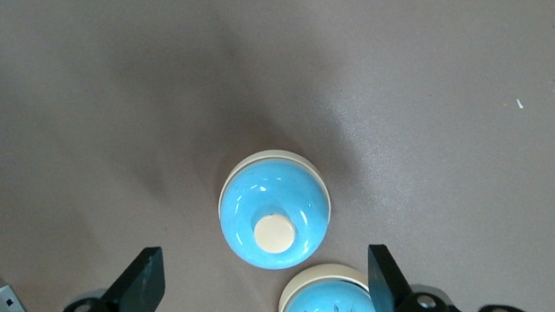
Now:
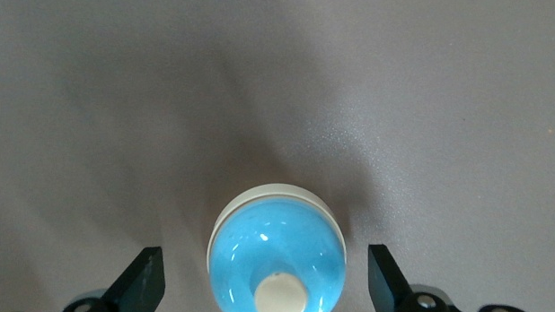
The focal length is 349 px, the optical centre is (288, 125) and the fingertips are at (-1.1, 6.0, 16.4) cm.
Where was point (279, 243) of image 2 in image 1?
[274, 193]
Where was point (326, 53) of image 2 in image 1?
[315, 42]
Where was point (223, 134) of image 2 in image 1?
[230, 109]
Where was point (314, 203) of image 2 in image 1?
[305, 164]
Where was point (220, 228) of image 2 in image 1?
[229, 183]
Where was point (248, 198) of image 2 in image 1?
[251, 160]
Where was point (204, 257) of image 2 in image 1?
[216, 207]
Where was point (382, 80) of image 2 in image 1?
[361, 63]
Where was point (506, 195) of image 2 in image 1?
[467, 159]
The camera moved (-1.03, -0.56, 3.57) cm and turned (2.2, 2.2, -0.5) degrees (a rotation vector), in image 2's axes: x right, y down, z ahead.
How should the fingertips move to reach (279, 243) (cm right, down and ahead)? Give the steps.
Same point in image 1: (274, 193)
Lens distortion: small
With the camera's turn undone = (274, 193) rotated by (-2.2, -2.2, 0.5) degrees = (260, 207)
Parallax in y = 207 − 243 = -36 px
Pixels from centre = 207 − 125 = 82 px
Depth = (focal length × move down − pixels from centre × move ahead) / parallax = (349 × (-0.56) − 82 × 3.57) / (-36) = (-195.44 − 292.74) / (-36) = -488.18 / (-36) = 13.6 cm
Right of the camera = (x − centre x) × depth / focal length = (279 − 288) × 13.6 / 349 = -0.4 cm
Down from the camera = (y − centre y) × depth / focal length = (243 − 125) × 13.6 / 349 = 4.6 cm
From the fingertips = (right, down, depth) − fingertips = (-0.4, 4.6, 13.6) − (-1.1, 6.0, 16.4) = (0.7, -1.4, -2.8) cm
Is that point where the fingertips would close? maybe
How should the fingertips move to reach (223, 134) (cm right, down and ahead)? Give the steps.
Same point in image 1: (230, 109)
Lens distortion: small
With the camera's turn undone = (230, 109) rotated by (-2.2, -2.2, 0.5) degrees = (216, 122)
Parallax in y = 122 − 134 = -12 px
Pixels from centre = 122 − 125 = -3 px
Depth = (focal length × move down − pixels from centre × move ahead) / parallax = (349 × (-0.56) − (-3) × 3.57) / (-12) = (-195.44 − (-10.71)) / (-12) = -184.73 / (-12) = 15.4 cm
Right of the camera = (x − centre x) × depth / focal length = (223 − 288) × 15.4 / 349 = -2.9 cm
Down from the camera = (y − centre y) × depth / focal length = (134 − 125) × 15.4 / 349 = 0.4 cm
From the fingertips = (right, down, depth) − fingertips = (-2.9, 0.4, 15.4) − (-1.1, 6.0, 16.4) = (-1.8, -5.6, -1.0) cm
Is that point where the fingertips would close? no
